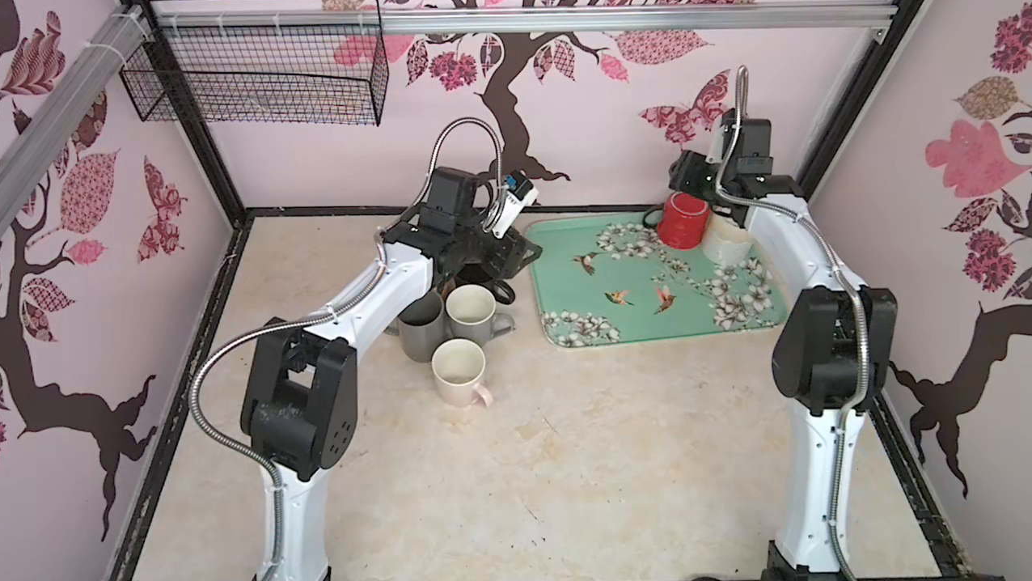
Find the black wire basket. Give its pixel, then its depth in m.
(336, 48), 0.954 m
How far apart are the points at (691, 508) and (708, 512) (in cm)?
2.4
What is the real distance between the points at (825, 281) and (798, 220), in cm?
10.1
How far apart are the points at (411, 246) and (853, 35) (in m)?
0.875
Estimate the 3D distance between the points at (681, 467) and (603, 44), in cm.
70.3
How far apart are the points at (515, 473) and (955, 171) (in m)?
0.786
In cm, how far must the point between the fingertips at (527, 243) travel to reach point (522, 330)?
19.1
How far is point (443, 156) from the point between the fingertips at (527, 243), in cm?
24.2
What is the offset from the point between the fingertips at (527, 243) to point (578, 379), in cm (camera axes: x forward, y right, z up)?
6.2, 9.0, -22.7
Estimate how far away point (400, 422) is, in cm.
93.6
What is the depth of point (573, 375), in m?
0.990
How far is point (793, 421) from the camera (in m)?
0.651
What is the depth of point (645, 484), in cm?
87.8
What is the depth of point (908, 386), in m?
0.966
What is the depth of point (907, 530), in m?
0.837
